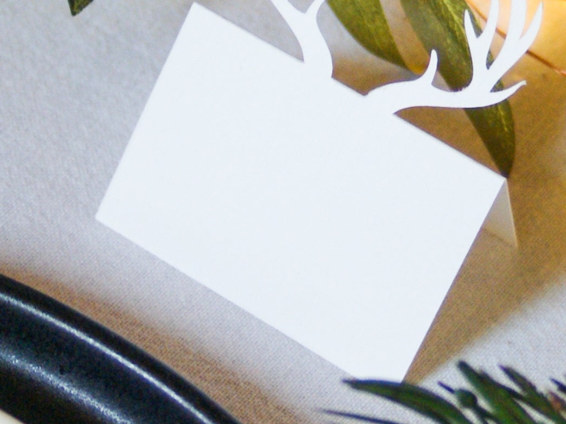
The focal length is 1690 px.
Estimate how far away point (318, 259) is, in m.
0.418
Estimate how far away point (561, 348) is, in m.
0.437
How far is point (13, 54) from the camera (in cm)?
46.6
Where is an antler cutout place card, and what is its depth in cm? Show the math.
Position in the image: (314, 167)
Edges: (196, 6), (416, 349)
Span in pixels = sqrt((416 - 196)^2 + (349 - 6)^2) = 407 px
Physical span ≈ 10.1 cm
Depth = focal length * physical span / span in pixels = 1690 * 10.1 / 407 = 41.9 cm
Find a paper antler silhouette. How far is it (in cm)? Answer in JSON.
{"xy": [315, 35], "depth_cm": 41.0}
